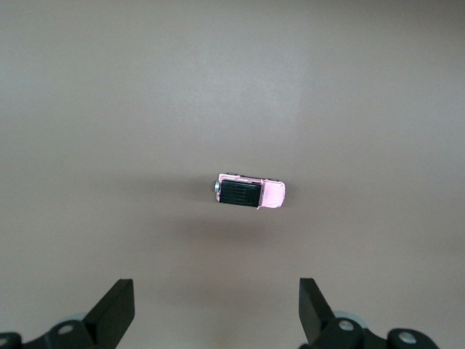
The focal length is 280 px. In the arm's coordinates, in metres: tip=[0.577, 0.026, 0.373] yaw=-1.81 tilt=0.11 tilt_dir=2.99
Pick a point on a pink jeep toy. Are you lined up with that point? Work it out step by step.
Pink jeep toy: at (235, 189)
Going straight down, the gripper lands at: (227, 174)
Gap right in the image ≈ 0.014 m
Gap up in the image ≈ -0.022 m
Image right, in the arm's axes = (cos(yaw), sin(yaw)) = (cos(-1.81), sin(-1.81)) = (-0.237, -0.972)
Image up, in the arm's axes = (-sin(yaw), cos(yaw)) = (0.972, -0.237)
Move = gap right · image right + gap up · image up = 0.014 · (-0.237, -0.972) + (-0.022) · (0.972, -0.237) = (-0.025, -0.008) m
New position = tip + move = (0.577, 0.026) + (-0.025, -0.008) = (0.552, 0.018) m
Distance to move = √((-0.025)² + (-0.008)²) = 0.026 m
Lined up (within 0.02 m)? 0.026 ≥ 0.02, so no
